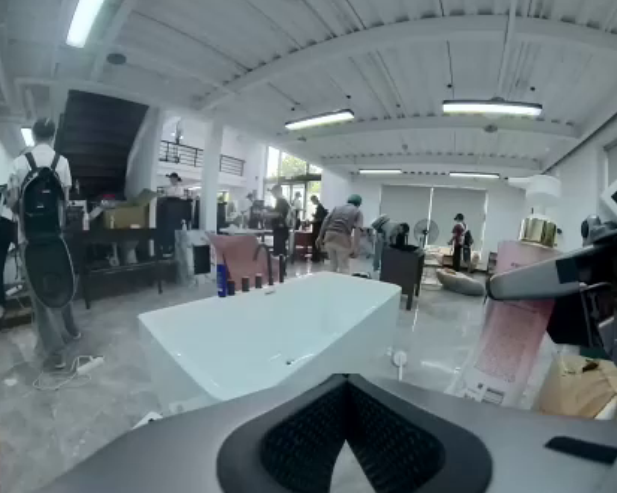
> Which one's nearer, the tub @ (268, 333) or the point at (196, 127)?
the tub @ (268, 333)
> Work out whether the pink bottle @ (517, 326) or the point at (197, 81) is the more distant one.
the point at (197, 81)
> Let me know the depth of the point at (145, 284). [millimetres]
3011 millimetres
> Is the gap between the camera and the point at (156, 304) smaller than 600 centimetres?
yes
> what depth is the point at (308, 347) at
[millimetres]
1588 millimetres
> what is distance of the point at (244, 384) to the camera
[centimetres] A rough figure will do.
114 centimetres
